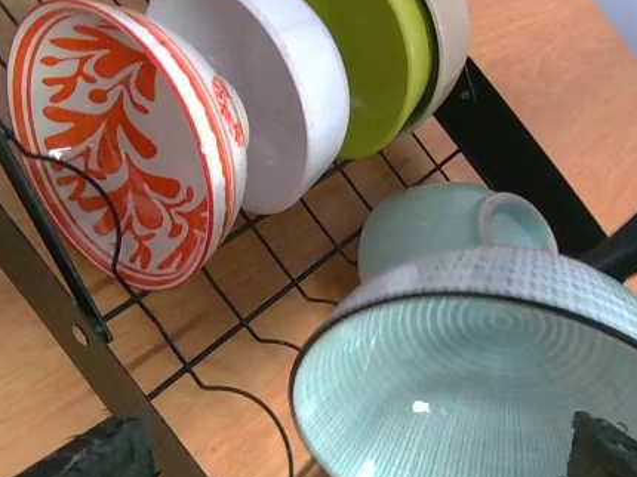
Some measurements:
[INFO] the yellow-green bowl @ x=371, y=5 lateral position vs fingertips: right by 0.2 in
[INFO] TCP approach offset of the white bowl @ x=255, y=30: 6.7 in
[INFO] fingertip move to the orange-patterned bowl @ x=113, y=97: left by 4.4 in; up by 0.7 in; forward by 7.5 in
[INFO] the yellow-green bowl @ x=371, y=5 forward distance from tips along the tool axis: 9.0 in
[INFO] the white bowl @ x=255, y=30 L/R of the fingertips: left
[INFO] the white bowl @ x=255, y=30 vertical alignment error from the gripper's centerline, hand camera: up by 1.9 in
